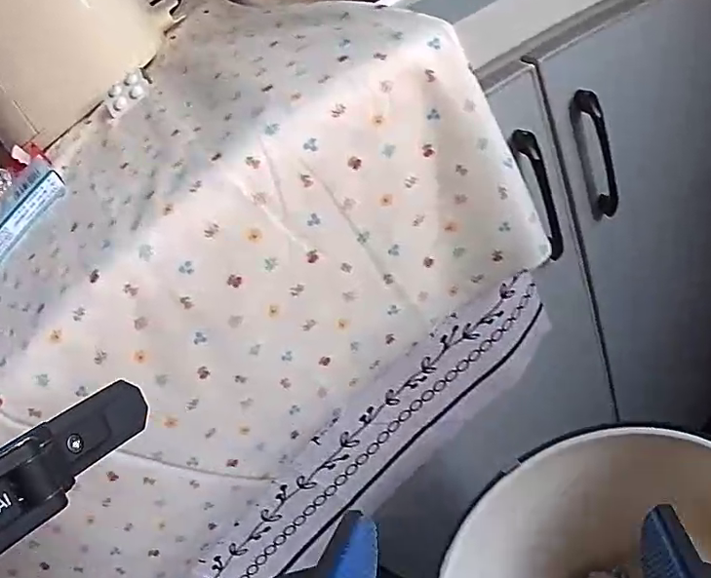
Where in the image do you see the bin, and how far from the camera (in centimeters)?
(494, 572), 39.2 centimeters

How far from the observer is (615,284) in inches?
21.18

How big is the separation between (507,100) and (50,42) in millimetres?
437

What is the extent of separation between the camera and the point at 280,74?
0.346m

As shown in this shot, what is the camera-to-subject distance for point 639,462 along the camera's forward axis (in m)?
0.362

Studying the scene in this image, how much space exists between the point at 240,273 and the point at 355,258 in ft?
0.232

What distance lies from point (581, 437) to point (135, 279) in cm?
28.6

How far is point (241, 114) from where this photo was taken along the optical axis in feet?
1.106

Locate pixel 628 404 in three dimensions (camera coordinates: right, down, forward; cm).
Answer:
(33.7, 14.1, 68.1)

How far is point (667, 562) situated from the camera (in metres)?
0.082

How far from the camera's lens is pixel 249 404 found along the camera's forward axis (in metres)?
0.359

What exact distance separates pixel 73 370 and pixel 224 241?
0.107m

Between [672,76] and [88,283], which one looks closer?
[88,283]

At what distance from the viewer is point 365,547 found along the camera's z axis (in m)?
0.105

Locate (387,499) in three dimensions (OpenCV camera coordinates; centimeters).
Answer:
(2.5, 19.3, 53.0)

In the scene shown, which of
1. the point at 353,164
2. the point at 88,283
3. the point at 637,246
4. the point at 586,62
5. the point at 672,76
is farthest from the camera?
the point at 637,246

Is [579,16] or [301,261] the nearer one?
[301,261]

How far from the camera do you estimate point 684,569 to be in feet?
0.250
